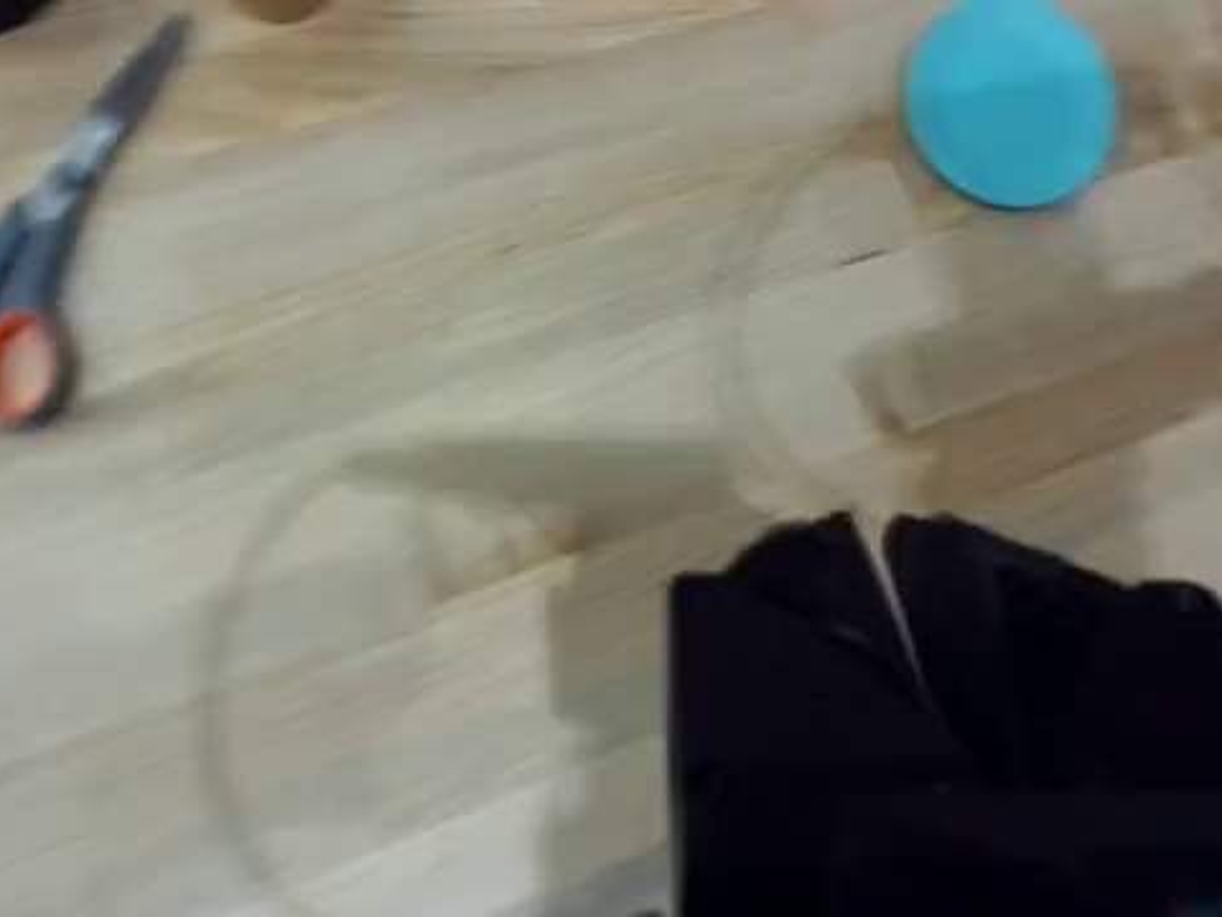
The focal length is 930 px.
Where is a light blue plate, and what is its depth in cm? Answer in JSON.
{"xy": [1009, 77], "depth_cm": 48.5}
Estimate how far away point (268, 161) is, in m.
0.430
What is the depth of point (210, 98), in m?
0.429
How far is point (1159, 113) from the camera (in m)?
0.501
